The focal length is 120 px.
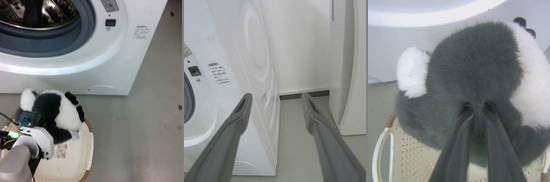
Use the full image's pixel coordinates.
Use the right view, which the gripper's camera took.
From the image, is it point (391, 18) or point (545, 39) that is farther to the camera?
point (545, 39)

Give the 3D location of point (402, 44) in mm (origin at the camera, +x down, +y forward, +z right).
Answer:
(-95, 271, -114)

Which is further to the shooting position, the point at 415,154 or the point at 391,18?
the point at 415,154

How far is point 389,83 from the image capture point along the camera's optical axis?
47.0cm

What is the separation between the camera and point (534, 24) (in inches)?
9.31

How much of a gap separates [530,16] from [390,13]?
9.90 inches

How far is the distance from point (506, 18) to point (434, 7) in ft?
0.428

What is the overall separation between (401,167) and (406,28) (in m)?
0.283

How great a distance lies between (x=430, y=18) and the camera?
22.3 cm

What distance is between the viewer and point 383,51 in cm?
28.9

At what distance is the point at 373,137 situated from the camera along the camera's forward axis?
0.430 metres

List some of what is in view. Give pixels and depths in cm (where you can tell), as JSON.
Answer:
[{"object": "basket", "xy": [413, 153], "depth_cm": 32.7}, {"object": "plush toy", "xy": [482, 73]}]

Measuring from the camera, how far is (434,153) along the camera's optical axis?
1.243ft

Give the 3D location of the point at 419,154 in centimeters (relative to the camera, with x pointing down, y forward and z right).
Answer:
(16.4, 34.2, -10.0)

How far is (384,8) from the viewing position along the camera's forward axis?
0.211 meters

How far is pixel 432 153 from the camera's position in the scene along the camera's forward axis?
376 mm

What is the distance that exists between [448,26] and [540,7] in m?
0.175
